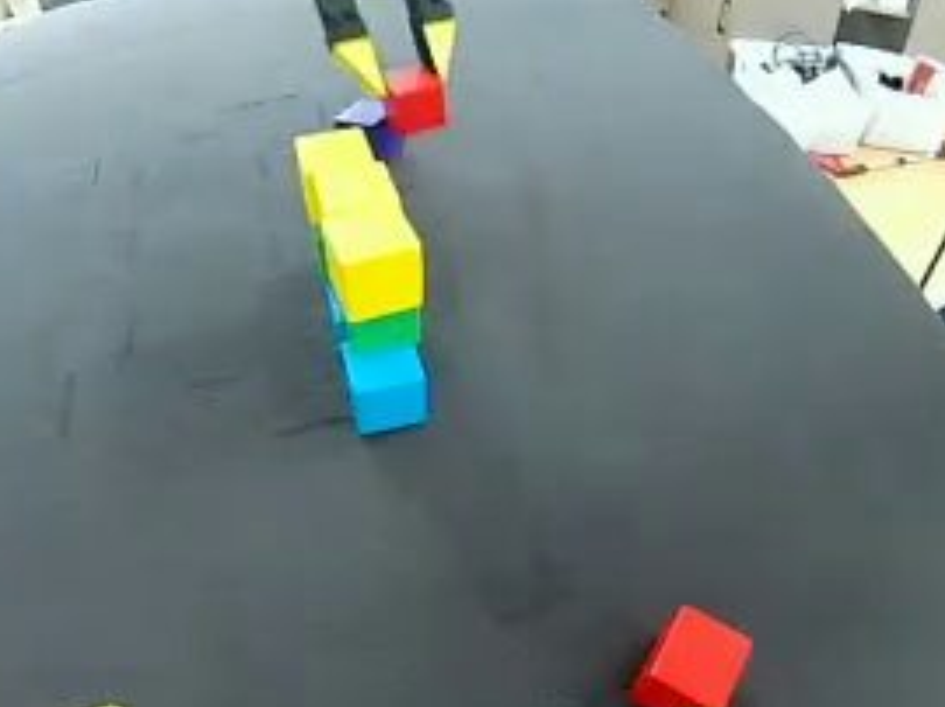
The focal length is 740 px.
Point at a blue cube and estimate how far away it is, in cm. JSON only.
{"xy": [386, 383], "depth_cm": 30.2}
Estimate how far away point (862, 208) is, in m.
1.645
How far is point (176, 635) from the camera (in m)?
0.273
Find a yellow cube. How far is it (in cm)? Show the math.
Pixel: (372, 246)
Endpoints: (365, 212), (385, 312)
Apparent span = sqrt((385 - 365)**2 + (312 - 212)**2) = 102 px
Physical span ~ 3.9 cm
Depth = focal length * physical span / apparent span = 740 * 3.9 / 102 = 28.3 cm
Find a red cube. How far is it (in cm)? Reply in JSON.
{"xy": [698, 663], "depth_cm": 22.9}
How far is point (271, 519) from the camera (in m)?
0.301
